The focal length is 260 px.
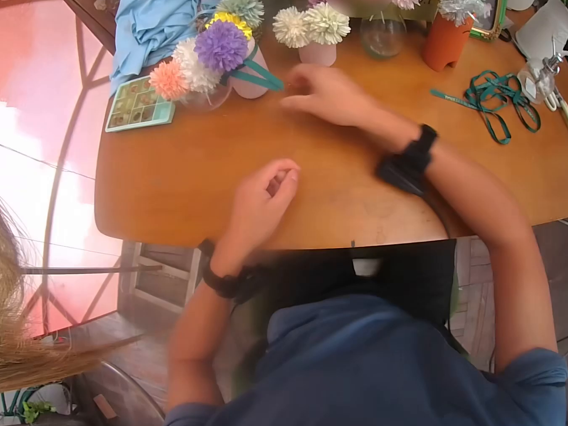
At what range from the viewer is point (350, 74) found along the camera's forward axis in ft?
1.25

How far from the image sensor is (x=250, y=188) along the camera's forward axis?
1.040ft

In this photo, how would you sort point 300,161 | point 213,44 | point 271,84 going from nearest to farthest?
point 213,44 → point 271,84 → point 300,161

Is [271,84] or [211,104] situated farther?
[211,104]

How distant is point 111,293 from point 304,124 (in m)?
1.49

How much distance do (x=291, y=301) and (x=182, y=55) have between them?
0.58 m

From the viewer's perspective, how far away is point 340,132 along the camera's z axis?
0.37m

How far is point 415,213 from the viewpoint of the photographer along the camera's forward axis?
1.106 ft

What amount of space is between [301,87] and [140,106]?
32.2 cm

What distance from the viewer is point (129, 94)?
0.44 metres

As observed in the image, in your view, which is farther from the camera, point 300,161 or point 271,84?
point 300,161

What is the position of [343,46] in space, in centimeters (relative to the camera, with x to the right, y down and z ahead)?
(11.5, -29.9, 39.1)

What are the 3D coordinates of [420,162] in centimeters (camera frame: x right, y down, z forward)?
(16.3, -5.7, 27.2)

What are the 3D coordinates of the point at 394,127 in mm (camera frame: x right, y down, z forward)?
(128, -96, 266)

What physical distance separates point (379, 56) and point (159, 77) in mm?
368

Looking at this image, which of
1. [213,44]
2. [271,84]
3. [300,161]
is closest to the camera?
[213,44]

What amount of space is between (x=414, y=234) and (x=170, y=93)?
0.41 meters

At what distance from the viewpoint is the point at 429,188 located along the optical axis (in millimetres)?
295

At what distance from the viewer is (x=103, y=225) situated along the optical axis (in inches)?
17.32

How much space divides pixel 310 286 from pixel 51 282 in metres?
1.04

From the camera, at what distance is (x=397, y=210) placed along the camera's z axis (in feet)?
1.12

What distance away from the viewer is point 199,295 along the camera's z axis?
13.59 inches
